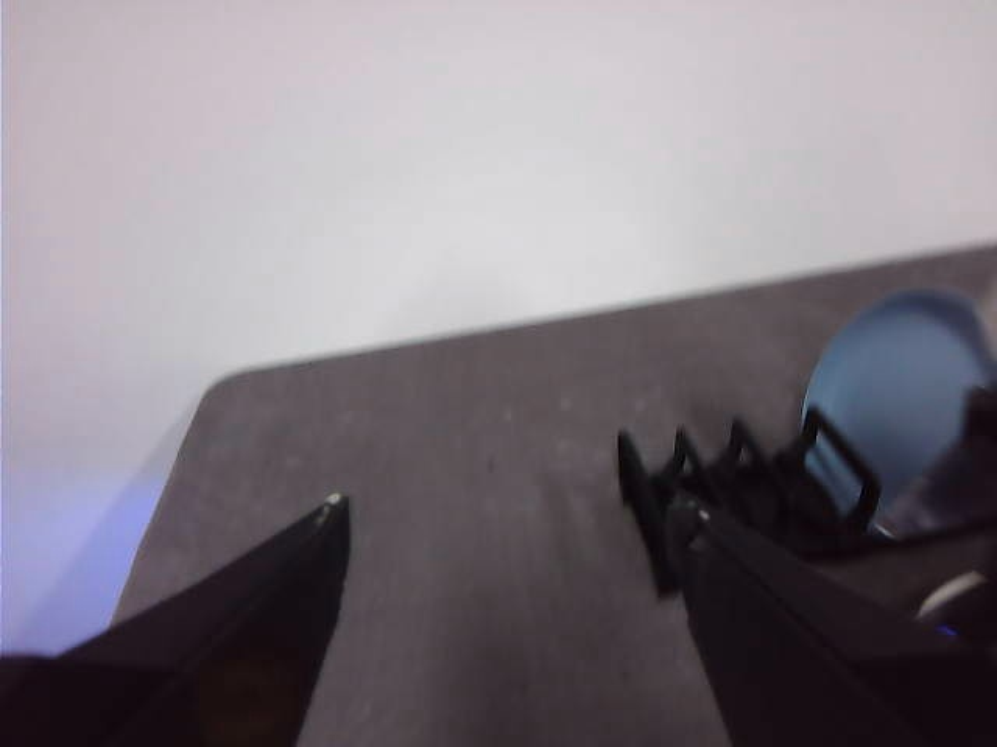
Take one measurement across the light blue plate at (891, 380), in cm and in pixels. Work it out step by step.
Actual size ≈ 13.2 cm
Opposite edges: (850, 322), (956, 438)
Size in the image = √((956 - 850)² + (438 - 322)²) = 157 px
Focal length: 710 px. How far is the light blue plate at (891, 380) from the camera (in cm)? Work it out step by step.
Depth = focal length × actual size / size in the image = 710 × 13.2 / 157 = 59.7 cm
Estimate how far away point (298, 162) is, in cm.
80.4
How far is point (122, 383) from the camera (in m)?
0.923
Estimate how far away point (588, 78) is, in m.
0.797
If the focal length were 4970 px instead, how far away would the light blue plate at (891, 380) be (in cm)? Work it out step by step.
Depth = focal length × actual size / size in the image = 4970 × 13.2 / 157 = 417.9 cm
